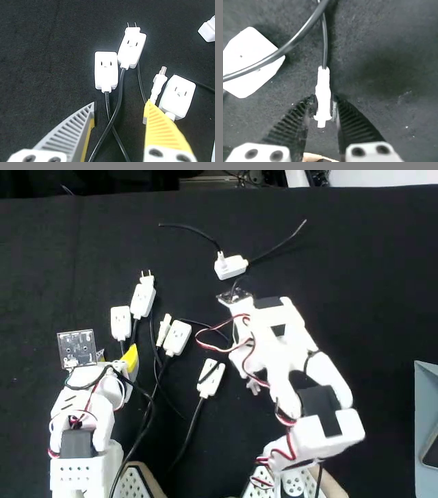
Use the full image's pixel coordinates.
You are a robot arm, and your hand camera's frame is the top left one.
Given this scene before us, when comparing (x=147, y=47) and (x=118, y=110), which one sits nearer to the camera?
(x=118, y=110)

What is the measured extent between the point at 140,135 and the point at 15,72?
176mm

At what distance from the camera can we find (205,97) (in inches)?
8.06

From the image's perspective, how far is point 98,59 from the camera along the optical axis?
0.197m

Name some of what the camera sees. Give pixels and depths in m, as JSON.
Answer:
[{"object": "white socket", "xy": [106, 70], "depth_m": 0.190}, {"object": "small loose plug", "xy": [159, 79], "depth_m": 0.190}, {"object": "white pronged block", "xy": [132, 47], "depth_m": 0.206}]

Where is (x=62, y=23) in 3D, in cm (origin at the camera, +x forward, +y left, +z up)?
(24.9, 6.7, 9.1)

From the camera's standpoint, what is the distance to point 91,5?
10.79 inches

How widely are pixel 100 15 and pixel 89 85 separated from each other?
0.442ft

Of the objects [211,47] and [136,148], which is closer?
[136,148]

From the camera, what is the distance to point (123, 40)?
0.692 ft

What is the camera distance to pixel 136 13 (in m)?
0.273

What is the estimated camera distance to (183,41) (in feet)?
0.818

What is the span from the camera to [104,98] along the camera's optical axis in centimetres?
19.4

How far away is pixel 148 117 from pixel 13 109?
15.2cm

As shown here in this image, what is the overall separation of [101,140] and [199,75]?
166 mm

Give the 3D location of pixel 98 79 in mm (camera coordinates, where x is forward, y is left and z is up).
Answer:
(185, 6, 0)

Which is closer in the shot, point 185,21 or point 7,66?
point 7,66

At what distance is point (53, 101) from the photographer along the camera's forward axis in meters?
0.188
